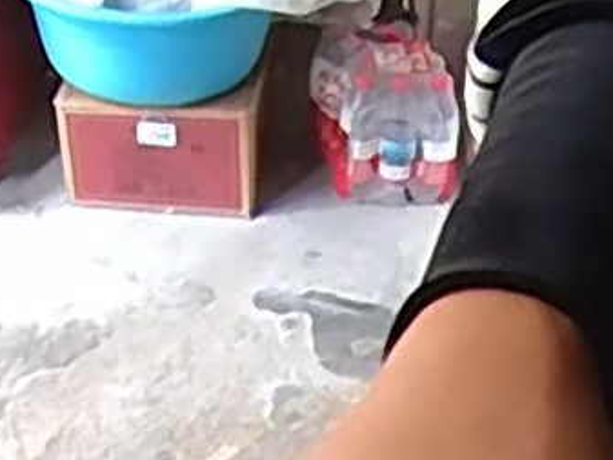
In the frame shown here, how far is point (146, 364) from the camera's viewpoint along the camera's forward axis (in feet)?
5.228

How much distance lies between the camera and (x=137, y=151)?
1.741m

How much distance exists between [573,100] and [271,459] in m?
1.209

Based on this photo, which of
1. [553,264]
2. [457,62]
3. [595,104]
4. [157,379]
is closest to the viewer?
[553,264]

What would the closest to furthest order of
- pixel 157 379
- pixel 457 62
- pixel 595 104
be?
pixel 595 104 → pixel 157 379 → pixel 457 62

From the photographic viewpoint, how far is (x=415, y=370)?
231 millimetres

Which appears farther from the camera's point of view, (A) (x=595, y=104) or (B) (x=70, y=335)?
(B) (x=70, y=335)

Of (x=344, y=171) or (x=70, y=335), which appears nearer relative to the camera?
(x=70, y=335)

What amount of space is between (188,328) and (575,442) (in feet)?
4.753

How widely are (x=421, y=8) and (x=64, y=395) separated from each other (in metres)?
0.792

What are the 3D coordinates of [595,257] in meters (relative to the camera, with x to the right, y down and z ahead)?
(0.058, 0.005, 0.250)

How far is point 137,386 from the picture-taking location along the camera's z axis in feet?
5.132

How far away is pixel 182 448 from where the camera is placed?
4.861 ft

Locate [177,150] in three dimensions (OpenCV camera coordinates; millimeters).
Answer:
(-187, -116, 1722)

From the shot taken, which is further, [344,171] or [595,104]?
[344,171]

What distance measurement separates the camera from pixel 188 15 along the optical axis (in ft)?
5.112

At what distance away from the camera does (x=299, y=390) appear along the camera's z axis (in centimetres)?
154.5

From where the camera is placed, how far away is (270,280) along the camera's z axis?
1.700 m

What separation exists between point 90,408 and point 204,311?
0.228 meters

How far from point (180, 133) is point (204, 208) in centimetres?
14.5

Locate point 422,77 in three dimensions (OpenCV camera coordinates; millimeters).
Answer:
(165, -218, 1715)

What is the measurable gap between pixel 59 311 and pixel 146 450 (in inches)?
10.83

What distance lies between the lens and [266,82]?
174.4cm
